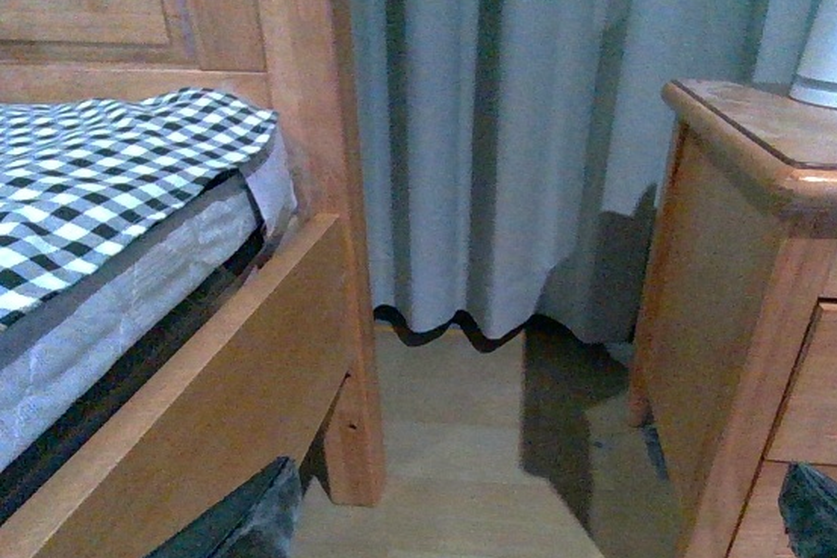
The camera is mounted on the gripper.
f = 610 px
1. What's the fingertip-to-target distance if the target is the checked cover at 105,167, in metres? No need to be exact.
I estimate 0.35 m.
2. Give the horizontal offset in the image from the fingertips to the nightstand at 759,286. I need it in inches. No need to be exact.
7 in right, approximately.
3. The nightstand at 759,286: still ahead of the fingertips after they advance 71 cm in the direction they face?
no
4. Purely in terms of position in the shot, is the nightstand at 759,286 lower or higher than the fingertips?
The nightstand at 759,286 is higher in the shot.
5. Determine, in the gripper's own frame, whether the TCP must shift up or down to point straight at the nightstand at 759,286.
Move the gripper down.
